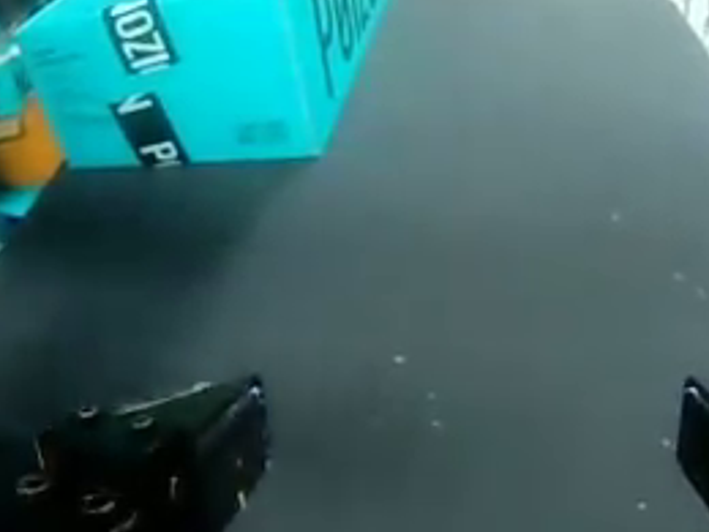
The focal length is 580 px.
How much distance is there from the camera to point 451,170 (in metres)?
0.425

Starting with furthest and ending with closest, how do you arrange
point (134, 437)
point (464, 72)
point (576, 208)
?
point (464, 72), point (576, 208), point (134, 437)

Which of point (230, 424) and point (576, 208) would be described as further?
point (576, 208)

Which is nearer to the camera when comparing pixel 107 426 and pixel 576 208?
pixel 107 426

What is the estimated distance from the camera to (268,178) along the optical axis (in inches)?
17.83

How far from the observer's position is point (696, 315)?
11.90 inches

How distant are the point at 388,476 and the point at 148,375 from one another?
6.33 inches

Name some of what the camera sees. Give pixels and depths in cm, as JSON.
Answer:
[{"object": "shoebox", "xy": [222, 42], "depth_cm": 39.1}]

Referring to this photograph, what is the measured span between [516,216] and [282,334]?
17.5cm

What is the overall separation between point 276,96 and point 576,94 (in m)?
0.264

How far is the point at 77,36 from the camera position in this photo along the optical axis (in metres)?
0.397

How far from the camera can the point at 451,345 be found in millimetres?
325

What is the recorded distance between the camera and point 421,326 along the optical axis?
337 mm

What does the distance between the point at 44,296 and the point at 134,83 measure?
0.593 ft

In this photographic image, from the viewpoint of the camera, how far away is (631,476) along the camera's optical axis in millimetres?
251

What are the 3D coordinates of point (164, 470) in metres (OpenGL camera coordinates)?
(-0.028, -0.030, -0.077)

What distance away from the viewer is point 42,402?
0.337m

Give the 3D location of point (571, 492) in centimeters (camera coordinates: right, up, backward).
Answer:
(10.0, -11.4, -25.3)
